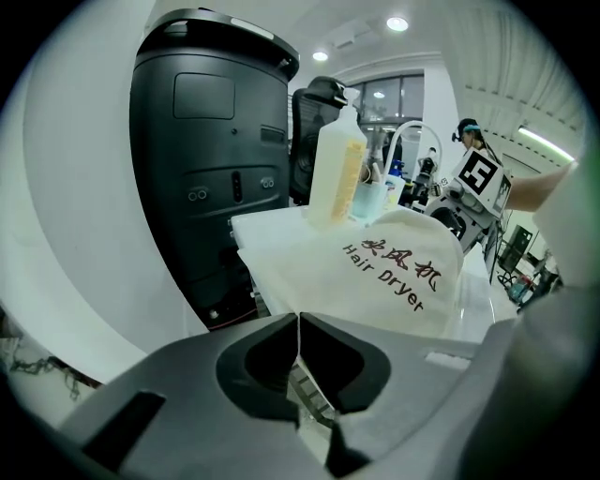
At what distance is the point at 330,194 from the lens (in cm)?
27.7

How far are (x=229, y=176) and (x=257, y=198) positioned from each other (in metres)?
0.118

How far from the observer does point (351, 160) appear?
0.804 feet

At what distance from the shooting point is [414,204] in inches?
34.95

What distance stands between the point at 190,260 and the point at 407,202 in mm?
2127

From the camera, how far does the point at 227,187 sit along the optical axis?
1.164ft

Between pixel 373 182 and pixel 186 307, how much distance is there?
67.4cm

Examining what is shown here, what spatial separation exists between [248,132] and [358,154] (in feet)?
0.997

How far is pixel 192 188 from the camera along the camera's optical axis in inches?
11.43

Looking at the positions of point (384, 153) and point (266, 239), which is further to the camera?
point (384, 153)

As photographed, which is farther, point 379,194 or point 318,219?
point 379,194

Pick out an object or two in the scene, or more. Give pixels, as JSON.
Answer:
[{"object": "bag", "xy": [375, 292]}]

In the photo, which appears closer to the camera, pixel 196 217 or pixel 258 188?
pixel 196 217

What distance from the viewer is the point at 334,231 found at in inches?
12.64

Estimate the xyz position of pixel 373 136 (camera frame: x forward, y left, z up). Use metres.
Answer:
(4.122, -2.726, 3.780)

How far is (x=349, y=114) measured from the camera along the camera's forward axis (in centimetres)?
21.1

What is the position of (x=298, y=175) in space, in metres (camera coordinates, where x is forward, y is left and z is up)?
(0.883, 0.001, 0.423)

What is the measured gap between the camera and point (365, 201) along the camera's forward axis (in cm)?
39.3
